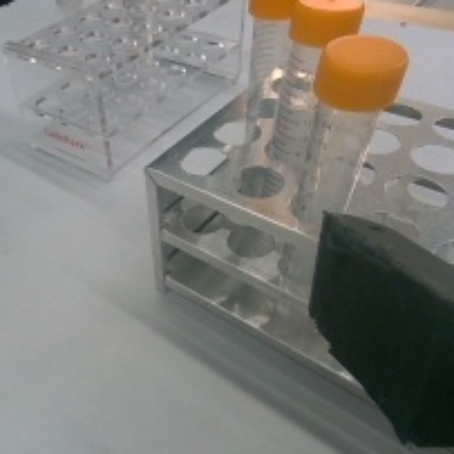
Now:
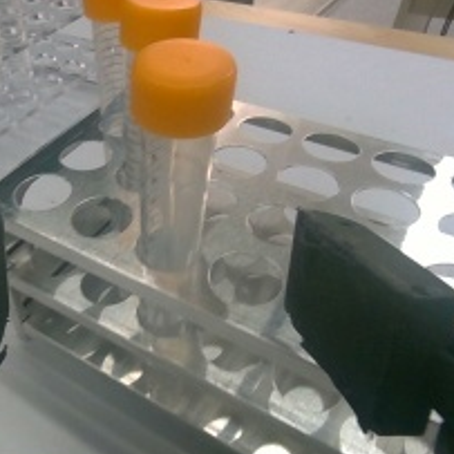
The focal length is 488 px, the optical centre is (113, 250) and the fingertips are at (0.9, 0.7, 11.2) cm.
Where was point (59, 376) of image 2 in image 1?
[193, 322]
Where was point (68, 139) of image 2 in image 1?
[218, 120]
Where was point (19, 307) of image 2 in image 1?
[163, 260]
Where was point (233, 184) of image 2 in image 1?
[370, 158]
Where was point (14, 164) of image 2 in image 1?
[142, 145]
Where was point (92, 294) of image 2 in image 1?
[235, 248]
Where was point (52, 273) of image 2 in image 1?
[194, 230]
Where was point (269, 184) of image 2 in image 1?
[404, 159]
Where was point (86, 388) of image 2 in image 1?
[216, 331]
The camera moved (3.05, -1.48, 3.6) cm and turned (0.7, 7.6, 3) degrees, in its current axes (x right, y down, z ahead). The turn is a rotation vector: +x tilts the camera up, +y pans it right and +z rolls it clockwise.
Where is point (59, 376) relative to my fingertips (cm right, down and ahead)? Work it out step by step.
Same point in image 1: (193, 322)
Lens distortion: small
Corrected for the turn = (193, 322) rotated by (-0.7, -7.6, -3) degrees = (131, 325)
Shift in x = 131 - 59 = 72 px
Pixels from centre = 131 - 113 = 18 px
Depth = (focal length * move right - pixels from centre * move ahead) / shift = (488 * 3.05 - 18 * 3.6) / 72 = (1488.4 - 64.8) / 72 = 1423.6 / 72 = 19.8 cm
Right of the camera = (x - centre x) * depth / focal length = (59 - 113) * 19.8 / 488 = -2.2 cm
Down from the camera = (y - centre y) * depth / focal length = (376 - 250) * 19.8 / 488 = 5.1 cm
Offset = (right, down, depth) - fingertips = (-2.2, 5.1, 19.8) - (0.9, 0.7, 11.2) = (-3.1, 4.4, 8.6) cm
Between the fingers? no
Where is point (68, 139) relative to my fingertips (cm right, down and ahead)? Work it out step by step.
Same point in image 1: (218, 120)
Lens distortion: small
Corrected for the turn = (218, 120) rotated by (-0.7, -7.6, -3) degrees = (145, 125)
Shift in x = 145 - 68 = 77 px
Pixels from centre = 145 - 113 = 32 px
Depth = (focal length * move right - pixels from centre * move ahead) / shift = (488 * 3.05 - 32 * 3.6) / 77 = (1488.4 - 115.2) / 77 = 1373.2 / 77 = 17.8 cm
Right of the camera = (x - centre x) * depth / focal length = (68 - 113) * 17.8 / 488 = -1.6 cm
Down from the camera = (y - centre y) * depth / focal length = (139 - 250) * 17.8 / 488 = -4.0 cm
Offset = (right, down, depth) - fingertips = (-1.6, -4.0, 17.8) - (0.9, 0.7, 11.2) = (-2.5, -4.7, 6.6) cm
Between the fingers? no
